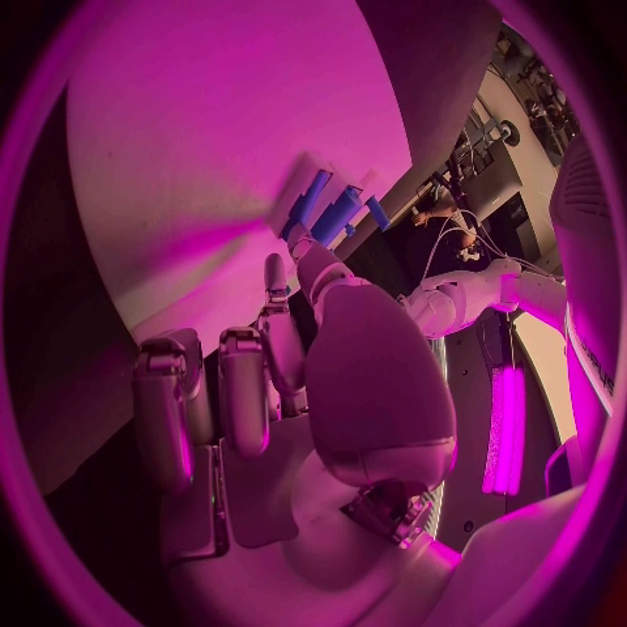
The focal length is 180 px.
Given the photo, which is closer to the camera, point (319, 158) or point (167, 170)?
point (167, 170)

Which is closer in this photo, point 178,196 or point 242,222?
point 178,196

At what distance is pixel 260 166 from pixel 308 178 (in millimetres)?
31

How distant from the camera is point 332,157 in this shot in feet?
0.352

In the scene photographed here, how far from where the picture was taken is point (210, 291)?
140mm

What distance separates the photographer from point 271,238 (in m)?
0.147

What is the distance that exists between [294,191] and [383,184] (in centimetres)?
19.6

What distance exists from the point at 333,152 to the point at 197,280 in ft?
0.398

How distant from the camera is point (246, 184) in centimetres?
8.0

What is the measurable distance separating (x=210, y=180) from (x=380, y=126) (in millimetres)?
130

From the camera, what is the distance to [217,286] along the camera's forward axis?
0.142 meters

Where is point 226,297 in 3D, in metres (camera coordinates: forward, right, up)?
(0.174, -0.087, 0.013)

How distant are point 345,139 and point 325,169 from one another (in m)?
0.029

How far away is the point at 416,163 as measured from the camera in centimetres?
25.6

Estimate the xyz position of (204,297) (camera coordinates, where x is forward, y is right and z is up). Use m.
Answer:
(0.138, -0.091, 0.011)

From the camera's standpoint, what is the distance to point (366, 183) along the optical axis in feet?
0.570

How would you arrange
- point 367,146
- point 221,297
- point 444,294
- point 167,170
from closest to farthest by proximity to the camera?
1. point 167,170
2. point 367,146
3. point 221,297
4. point 444,294

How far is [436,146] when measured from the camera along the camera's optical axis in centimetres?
24.2

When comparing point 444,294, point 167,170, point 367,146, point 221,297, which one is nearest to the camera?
point 167,170

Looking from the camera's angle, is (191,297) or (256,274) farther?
(256,274)

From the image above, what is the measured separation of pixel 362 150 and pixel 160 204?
0.483ft

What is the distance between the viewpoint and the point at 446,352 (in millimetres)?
2319

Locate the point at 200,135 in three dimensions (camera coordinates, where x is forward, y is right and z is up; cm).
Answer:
(4.4, -3.9, 5.1)
